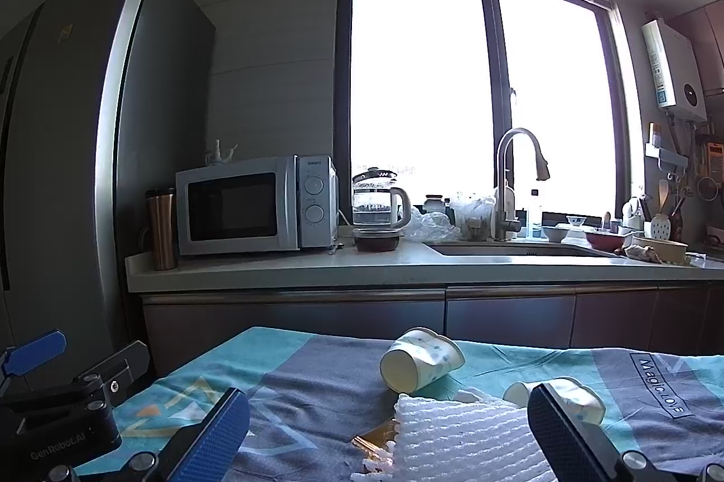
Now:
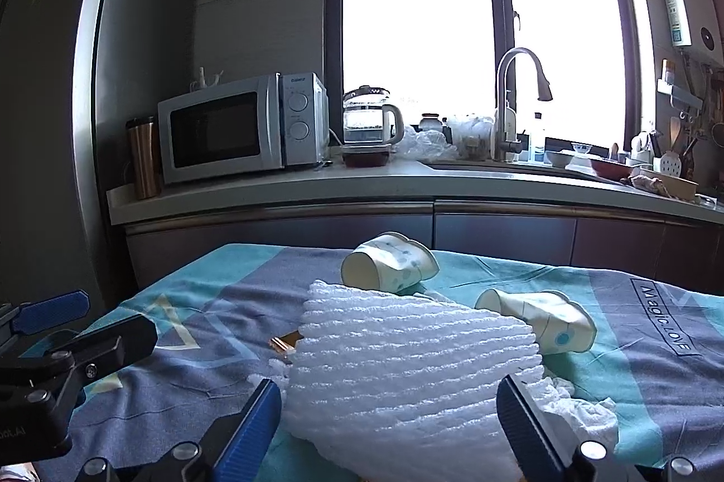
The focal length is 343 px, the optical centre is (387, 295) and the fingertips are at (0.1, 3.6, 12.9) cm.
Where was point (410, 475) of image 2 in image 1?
out of view
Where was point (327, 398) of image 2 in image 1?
out of view
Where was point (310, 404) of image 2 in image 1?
out of view
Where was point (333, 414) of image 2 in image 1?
out of view
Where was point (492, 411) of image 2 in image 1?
out of view
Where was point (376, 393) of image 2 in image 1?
[464, 480]
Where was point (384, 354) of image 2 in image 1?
[465, 451]
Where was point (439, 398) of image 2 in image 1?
[505, 479]
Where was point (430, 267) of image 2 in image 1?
[457, 360]
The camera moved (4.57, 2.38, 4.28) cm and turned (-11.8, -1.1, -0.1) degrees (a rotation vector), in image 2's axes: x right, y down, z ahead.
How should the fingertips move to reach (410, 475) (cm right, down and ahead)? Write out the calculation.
In image 1: out of view, so can't triangulate
Depth by eye ≈ 11.0 cm
Right of the camera ≈ 0.8 cm
Down from the camera ≈ 6.4 cm
From the fingertips = (right, down, depth) − fingertips = (0.8, 6.4, 11.0) − (0.1, 3.6, 12.9) = (0.7, 2.8, -1.9) cm
Between the fingers? no
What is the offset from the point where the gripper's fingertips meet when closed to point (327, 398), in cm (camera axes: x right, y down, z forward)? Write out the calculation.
In image 1: out of view, so can't triangulate
Depth by eye ≈ 12.3 cm
Right of the camera = (x − centre x) × depth ÷ focal length = (327 − 387) × 12.3 ÷ 343 = -2.2 cm
Down from the camera = (y − centre y) × depth ÷ focal length = (398 − 295) × 12.3 ÷ 343 = 3.7 cm
From the fingertips = (right, down, depth) − fingertips = (-2.2, 3.7, 12.3) − (0.1, 3.6, 12.9) = (-2.3, 0.1, -0.6) cm
Between the fingers? maybe
